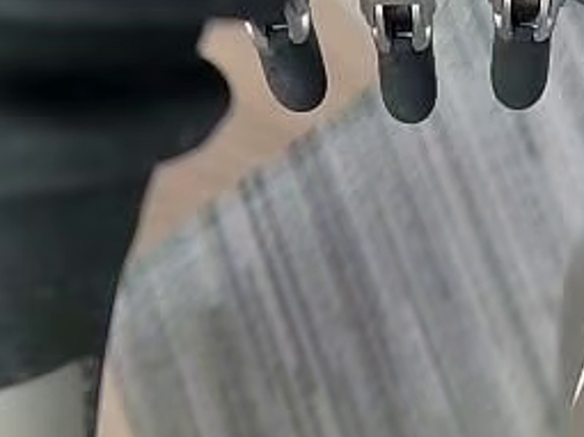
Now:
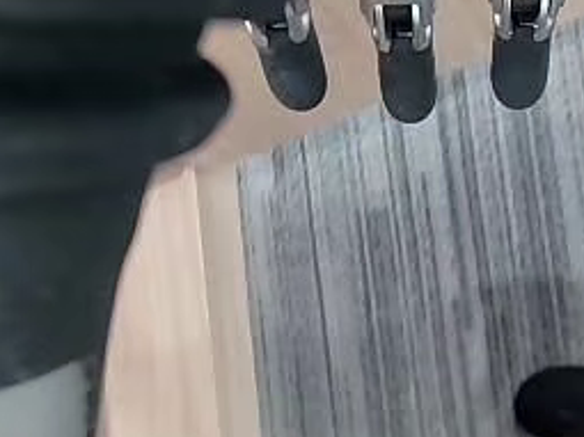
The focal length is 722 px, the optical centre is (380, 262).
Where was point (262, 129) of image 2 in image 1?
hidden
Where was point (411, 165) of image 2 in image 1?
[235, 253]
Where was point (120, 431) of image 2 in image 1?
out of view
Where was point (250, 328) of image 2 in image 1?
[129, 429]
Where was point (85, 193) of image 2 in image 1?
on the gripper
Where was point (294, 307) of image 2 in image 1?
[163, 402]
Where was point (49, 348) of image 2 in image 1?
on the gripper
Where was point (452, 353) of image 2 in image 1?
[304, 411]
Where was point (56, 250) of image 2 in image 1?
on the gripper
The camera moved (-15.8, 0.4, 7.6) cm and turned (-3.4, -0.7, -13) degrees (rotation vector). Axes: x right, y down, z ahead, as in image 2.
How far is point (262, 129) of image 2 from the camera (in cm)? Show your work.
Same point in image 1: hidden, so can't triangulate
Depth ≈ 60.1 cm
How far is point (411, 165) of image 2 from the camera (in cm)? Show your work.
Same point in image 1: (235, 253)
Lens distortion: small
With the camera's turn undone = (235, 253) rotated by (3.4, 0.7, 13) degrees = (254, 179)
Disparity in x = 254 - 411 = -157 px
Pixels from centre = 254 - 380 = -126 px
Depth = (focal length * move right - pixels from centre * move ahead) / disparity = (722 * (-15.8) - (-126) * 7.6) / (-157) = (-11407.6 - (-957.6)) / (-157) = -10450 / (-157) = 66.6 cm
